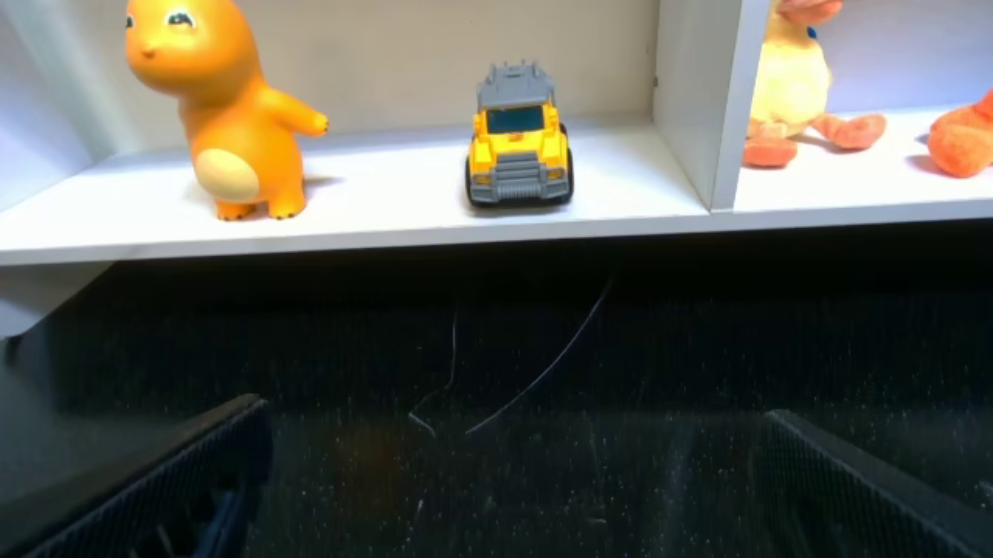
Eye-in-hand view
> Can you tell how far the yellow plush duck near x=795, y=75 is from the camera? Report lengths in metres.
0.316 metres
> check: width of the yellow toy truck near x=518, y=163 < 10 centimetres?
yes
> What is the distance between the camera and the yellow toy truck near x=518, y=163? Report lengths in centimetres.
27.9 centimetres
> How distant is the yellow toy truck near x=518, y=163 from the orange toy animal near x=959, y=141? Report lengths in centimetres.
24.5 centimetres
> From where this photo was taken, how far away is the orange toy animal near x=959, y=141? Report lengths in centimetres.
27.7 centimetres
